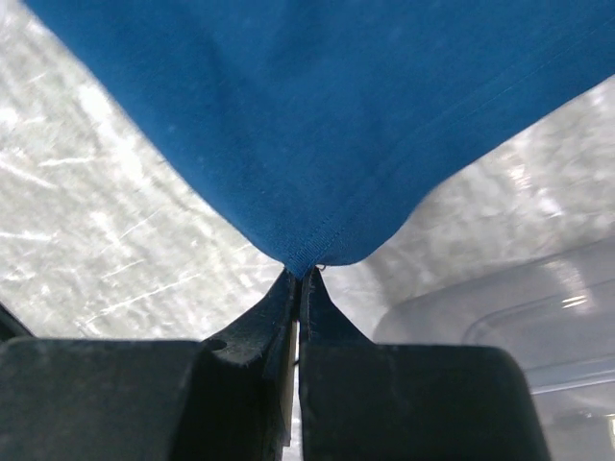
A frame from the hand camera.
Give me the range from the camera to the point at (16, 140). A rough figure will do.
0.20 metres

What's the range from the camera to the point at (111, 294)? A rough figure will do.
0.25 metres

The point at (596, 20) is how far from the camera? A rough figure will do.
0.13 metres

